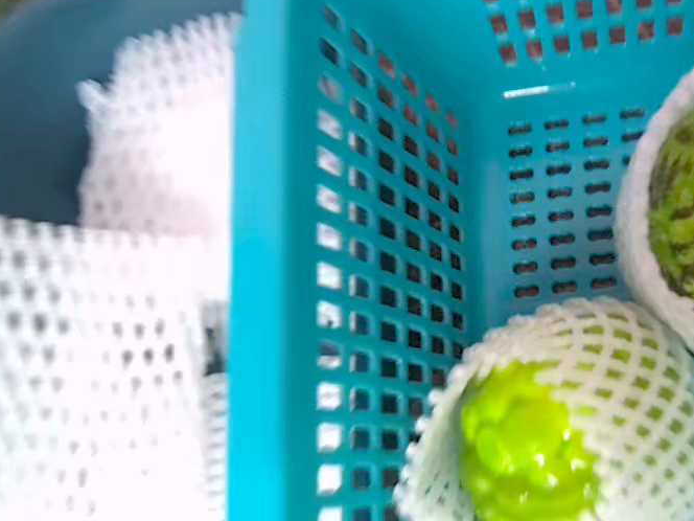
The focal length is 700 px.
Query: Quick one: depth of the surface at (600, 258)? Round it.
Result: 10 in
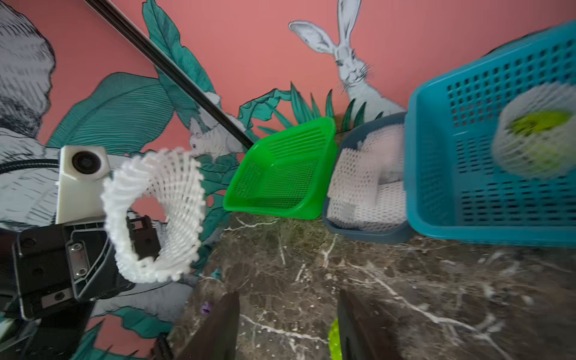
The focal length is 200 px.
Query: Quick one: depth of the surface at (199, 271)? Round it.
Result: 30 in
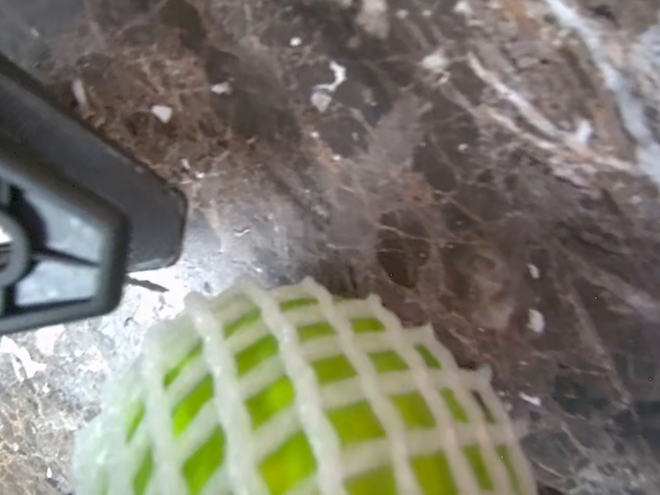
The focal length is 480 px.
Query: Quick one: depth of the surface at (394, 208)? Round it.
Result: 5 in
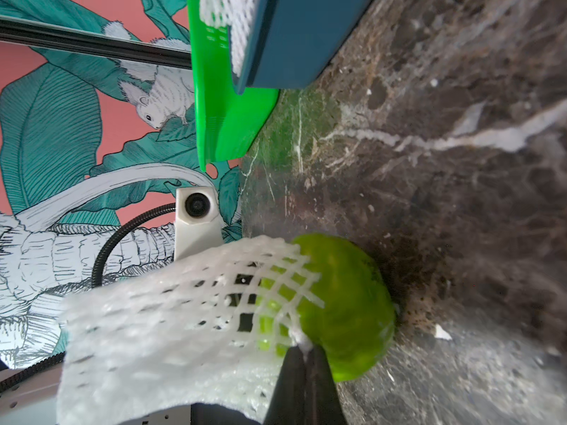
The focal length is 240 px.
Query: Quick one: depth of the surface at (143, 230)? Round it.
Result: 27 in
